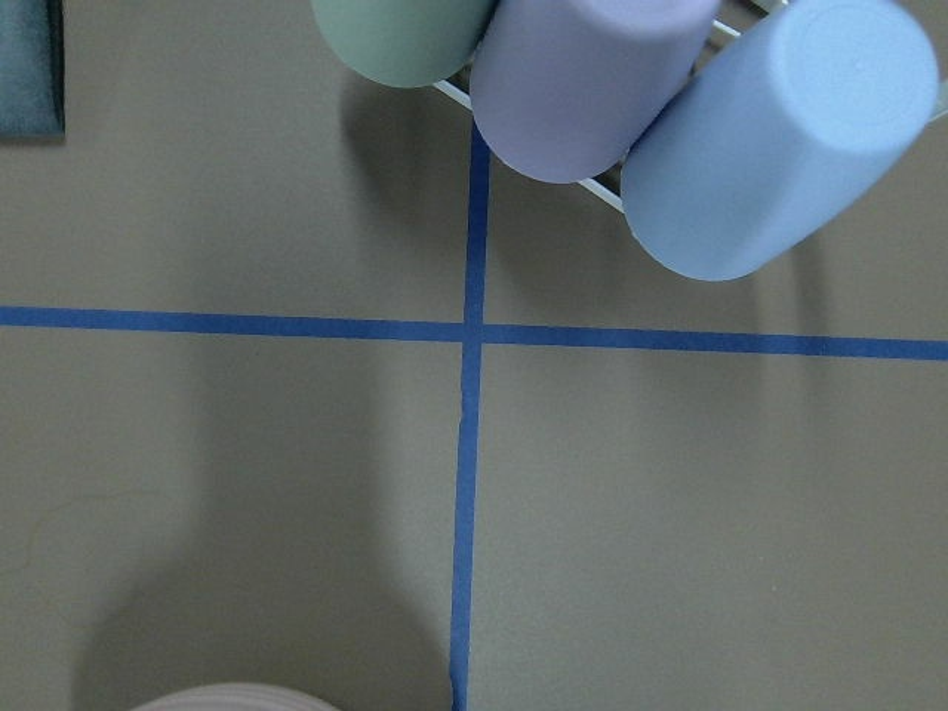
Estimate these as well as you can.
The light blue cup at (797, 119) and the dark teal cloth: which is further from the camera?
The dark teal cloth.
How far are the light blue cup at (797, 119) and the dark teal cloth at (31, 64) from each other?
35.5 cm.
